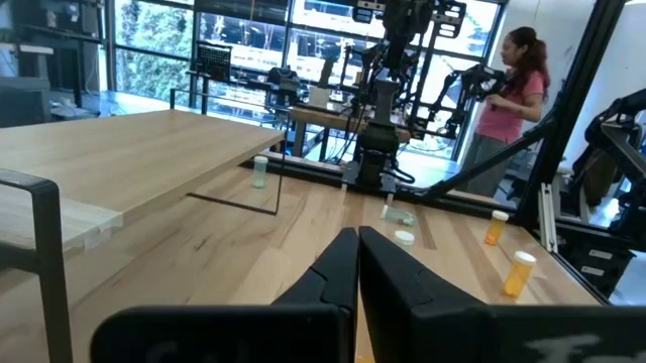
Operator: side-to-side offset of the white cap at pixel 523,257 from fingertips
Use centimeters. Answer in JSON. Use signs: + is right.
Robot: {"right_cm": 25.8}
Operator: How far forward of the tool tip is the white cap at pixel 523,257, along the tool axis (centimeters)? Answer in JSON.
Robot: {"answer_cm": 28.8}
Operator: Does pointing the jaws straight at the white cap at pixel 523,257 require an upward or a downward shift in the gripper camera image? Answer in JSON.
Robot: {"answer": "down"}
